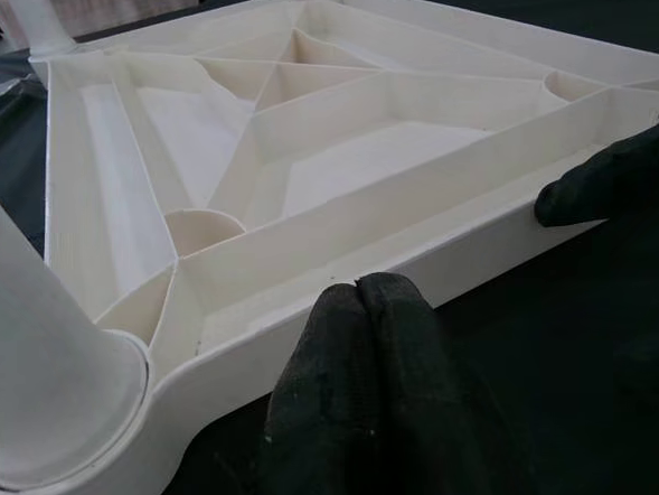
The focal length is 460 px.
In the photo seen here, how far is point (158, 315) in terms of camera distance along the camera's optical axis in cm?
14.7

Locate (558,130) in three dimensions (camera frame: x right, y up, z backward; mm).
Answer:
(102, 52, -203)

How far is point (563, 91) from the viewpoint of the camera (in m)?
0.240

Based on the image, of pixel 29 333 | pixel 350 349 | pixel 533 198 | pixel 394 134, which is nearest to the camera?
pixel 350 349

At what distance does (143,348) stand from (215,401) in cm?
2.8

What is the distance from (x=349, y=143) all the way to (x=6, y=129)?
13.28 inches

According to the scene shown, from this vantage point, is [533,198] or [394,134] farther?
[394,134]

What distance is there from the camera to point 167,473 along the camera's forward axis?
12.6cm

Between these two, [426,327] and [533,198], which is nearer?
[426,327]

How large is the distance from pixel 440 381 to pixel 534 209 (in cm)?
12.3

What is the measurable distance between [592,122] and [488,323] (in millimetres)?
117

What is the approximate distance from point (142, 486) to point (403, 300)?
0.090 meters

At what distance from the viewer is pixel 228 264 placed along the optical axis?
0.161 metres

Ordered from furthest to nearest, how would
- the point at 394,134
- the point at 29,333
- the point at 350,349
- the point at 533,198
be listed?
the point at 394,134 → the point at 533,198 → the point at 29,333 → the point at 350,349

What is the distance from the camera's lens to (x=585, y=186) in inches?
6.02

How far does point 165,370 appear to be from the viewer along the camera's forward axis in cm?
12.9

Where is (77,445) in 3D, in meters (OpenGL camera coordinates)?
(-0.058, -0.045, -0.104)

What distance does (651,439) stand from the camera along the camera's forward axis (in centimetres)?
13.4

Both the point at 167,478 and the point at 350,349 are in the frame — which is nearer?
the point at 350,349

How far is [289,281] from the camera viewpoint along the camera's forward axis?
0.560 feet

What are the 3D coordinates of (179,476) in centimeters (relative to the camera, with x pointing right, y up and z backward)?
(-4.3, -6.6, -13.2)

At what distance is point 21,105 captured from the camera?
0.448 meters
